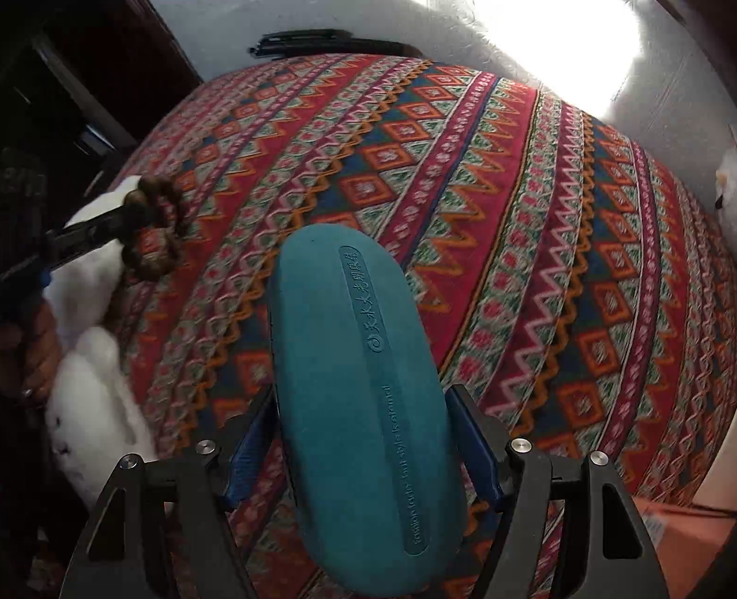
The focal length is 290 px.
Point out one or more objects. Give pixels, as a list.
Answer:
- teal glasses case (361, 396)

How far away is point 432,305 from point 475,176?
12.0cm

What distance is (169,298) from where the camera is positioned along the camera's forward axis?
0.227 metres

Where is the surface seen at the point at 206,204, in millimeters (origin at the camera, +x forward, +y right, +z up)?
(255, -166, 101)

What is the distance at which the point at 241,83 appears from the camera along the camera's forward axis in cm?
34.5

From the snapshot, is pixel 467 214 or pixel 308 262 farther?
pixel 467 214

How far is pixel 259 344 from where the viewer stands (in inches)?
7.86

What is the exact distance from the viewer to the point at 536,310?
17.8cm

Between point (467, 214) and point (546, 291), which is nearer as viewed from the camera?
point (546, 291)

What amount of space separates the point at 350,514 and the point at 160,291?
26.9 cm

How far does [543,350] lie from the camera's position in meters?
0.169

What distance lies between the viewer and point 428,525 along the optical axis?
0.236 feet

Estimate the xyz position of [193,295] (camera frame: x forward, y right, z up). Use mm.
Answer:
(223, -155, 5)

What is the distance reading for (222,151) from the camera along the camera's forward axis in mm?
281

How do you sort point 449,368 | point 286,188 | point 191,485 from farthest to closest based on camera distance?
point 286,188, point 449,368, point 191,485

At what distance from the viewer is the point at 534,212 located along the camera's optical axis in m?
0.200

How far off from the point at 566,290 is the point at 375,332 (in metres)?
0.166

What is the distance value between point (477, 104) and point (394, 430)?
0.325 m
